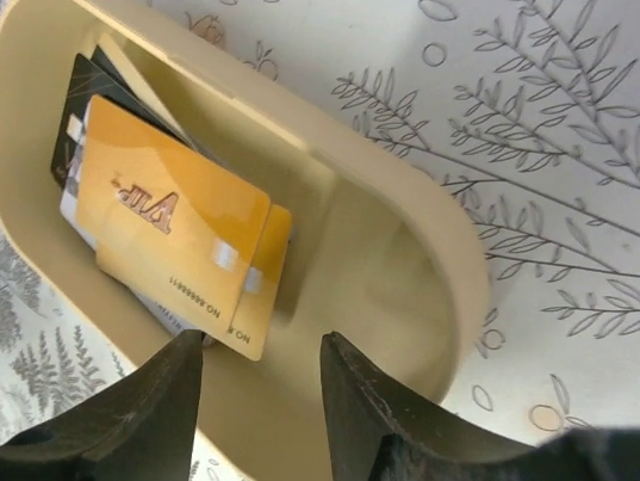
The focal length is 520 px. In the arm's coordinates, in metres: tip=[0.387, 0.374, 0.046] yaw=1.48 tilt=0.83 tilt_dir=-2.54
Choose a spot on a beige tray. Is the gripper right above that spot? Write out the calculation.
Beige tray: pixel (383, 284)
Where the gripper would land: (319, 308)
Gap right in the image ≈ 0.022 m
Gap up in the image ≈ 0.012 m
Image right, in the arm's axes = (cos(yaw), sin(yaw)) = (cos(1.48), sin(1.48)) = (0.091, 0.996)
Image up, in the arm's axes = (-sin(yaw), cos(yaw)) = (-0.996, 0.091)
Move = gap right × image right + gap up × image up = 0.022 × (0.091, 0.996) + 0.012 × (-0.996, 0.091) = (-0.010, 0.023) m
Goal = tip + move = (0.387, 0.374) + (-0.010, 0.023) = (0.377, 0.397) m
Length of the move = √((-0.010)² + 0.023²) = 0.025 m
Lined up (within 0.02 m)? 0.025 ≥ 0.02, so no
